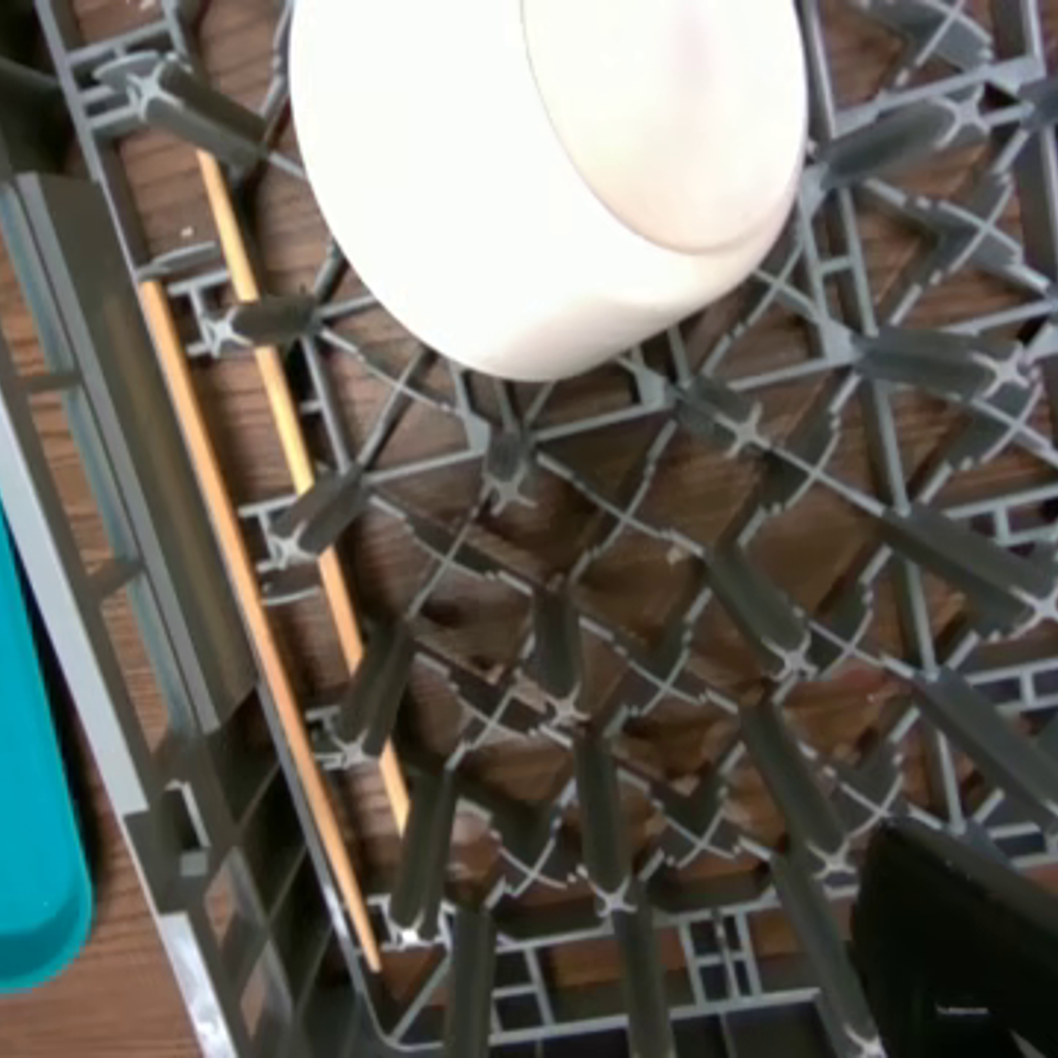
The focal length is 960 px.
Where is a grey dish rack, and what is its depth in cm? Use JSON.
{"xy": [7, 101], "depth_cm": 25.3}
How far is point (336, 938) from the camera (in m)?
0.33
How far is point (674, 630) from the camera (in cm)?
29.3
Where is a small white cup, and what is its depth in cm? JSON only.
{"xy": [556, 142], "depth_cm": 17.1}
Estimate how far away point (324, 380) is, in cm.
29.0
